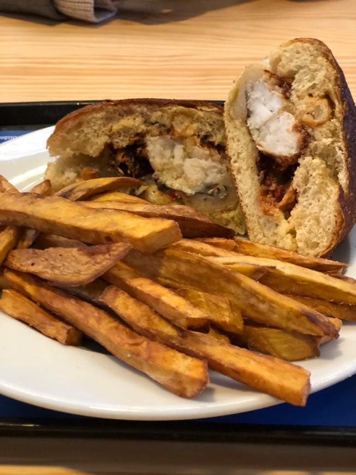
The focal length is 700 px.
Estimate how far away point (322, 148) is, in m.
0.328
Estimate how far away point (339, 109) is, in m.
0.320
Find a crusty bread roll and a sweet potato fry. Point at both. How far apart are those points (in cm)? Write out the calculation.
Crusty bread roll: pixel (151, 153), depth ≈ 37.1 cm
Sweet potato fry: pixel (232, 290), depth ≈ 26.5 cm
Offset across the image ≈ 7.4 cm
Depth offset = 37.1 - 26.5 = 10.6 cm
Straight-line distance = √(offset across the image² + depth offset²) = √(7.4² + 10.6²) = 12.9 cm
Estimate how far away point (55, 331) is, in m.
0.271
